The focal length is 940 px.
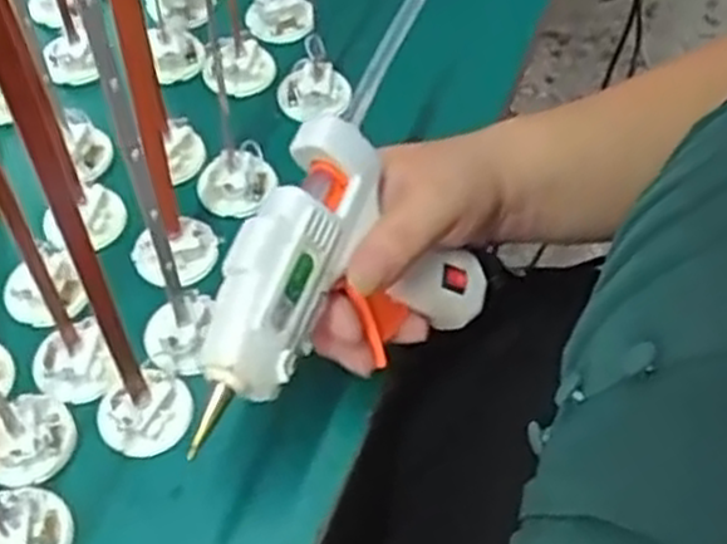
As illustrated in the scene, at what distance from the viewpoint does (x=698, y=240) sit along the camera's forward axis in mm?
294

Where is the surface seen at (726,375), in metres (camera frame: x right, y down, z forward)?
(0.095, 0.027, 0.251)

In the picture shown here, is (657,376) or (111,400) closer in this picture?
(657,376)

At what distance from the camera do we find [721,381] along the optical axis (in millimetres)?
251

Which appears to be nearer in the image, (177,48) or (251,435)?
(251,435)

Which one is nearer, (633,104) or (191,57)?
(633,104)

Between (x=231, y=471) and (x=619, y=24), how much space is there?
1344mm

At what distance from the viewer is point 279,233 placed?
1.100ft

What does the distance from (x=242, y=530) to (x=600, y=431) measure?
0.16 m

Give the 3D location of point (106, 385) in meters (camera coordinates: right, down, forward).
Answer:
(-0.111, 0.049, 0.406)

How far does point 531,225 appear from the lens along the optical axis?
43.6 cm

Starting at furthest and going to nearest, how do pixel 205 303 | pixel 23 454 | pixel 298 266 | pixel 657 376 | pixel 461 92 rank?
pixel 461 92
pixel 205 303
pixel 23 454
pixel 298 266
pixel 657 376

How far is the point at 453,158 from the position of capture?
0.39 meters

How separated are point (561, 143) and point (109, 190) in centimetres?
21.6

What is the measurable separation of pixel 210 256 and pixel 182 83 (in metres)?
0.12

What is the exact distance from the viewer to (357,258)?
34.7cm

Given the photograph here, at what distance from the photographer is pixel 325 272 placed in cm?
34.6

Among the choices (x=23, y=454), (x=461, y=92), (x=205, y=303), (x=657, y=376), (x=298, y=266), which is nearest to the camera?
(x=657, y=376)

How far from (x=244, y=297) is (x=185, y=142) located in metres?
0.17

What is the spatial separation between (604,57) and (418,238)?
130.2 cm

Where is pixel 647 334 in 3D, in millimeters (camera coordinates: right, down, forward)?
(85, 19, 287)

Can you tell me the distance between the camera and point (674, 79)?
17.19 inches

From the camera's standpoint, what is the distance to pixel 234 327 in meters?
0.32
